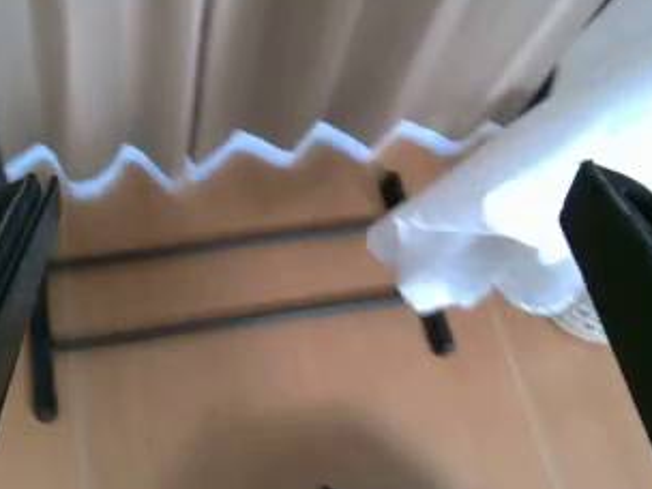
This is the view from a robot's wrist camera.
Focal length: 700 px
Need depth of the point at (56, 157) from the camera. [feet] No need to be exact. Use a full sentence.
The point at (56, 157) lies at roughly 4 ft from the camera.
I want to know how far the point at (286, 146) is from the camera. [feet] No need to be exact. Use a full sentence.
Relative to the camera, the point at (286, 146) sits at a depth of 5 ft.
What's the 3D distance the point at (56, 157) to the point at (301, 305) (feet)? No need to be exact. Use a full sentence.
In the real scene, the point at (56, 157) and the point at (301, 305) are separated by 2 ft, point to point.
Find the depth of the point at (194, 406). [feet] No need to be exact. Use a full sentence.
Relative to the camera, the point at (194, 406) sits at a depth of 4 ft.
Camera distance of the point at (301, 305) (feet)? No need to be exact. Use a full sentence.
From where the picture was taken, the point at (301, 305) is about 5 ft away.
